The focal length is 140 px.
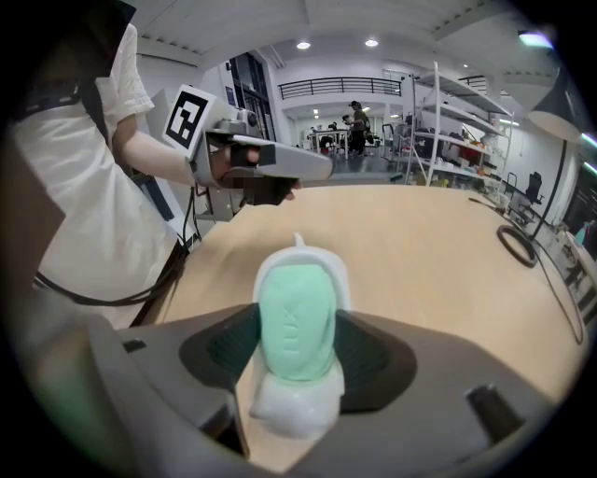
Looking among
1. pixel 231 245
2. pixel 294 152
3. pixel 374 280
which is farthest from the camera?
pixel 231 245

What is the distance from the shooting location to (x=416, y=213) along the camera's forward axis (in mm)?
288

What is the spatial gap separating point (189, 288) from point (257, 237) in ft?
0.553

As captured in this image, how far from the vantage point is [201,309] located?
0.573ft

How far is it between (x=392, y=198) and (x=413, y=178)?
250.3cm

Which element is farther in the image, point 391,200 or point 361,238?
point 391,200

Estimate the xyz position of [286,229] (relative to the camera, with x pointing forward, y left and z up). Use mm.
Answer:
(312, 25, 19)

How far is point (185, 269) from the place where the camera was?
0.251 meters

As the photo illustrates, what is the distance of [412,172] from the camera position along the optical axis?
76.96 inches

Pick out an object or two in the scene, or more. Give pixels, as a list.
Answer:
- dish [287,412]
- soap [297,300]

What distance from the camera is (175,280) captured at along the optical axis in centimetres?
22.8

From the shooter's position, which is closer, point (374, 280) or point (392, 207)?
point (374, 280)

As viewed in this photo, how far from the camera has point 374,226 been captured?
0.899ft

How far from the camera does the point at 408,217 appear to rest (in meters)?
0.278

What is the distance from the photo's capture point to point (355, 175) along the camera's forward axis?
2242 mm

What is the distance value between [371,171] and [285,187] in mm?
2778

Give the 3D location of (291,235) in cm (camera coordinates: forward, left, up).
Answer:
(29.0, 1.4, 0.4)
